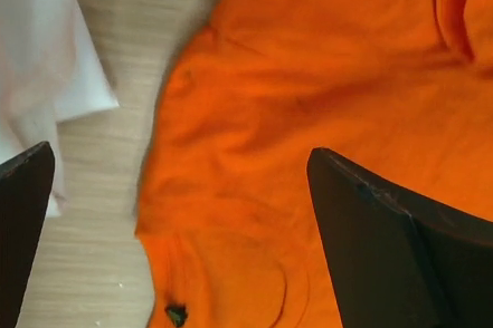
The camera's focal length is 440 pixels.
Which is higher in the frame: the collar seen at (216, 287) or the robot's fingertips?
the robot's fingertips
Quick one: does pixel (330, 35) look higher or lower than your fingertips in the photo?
higher
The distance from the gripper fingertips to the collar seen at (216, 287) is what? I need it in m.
roughly 0.191 m
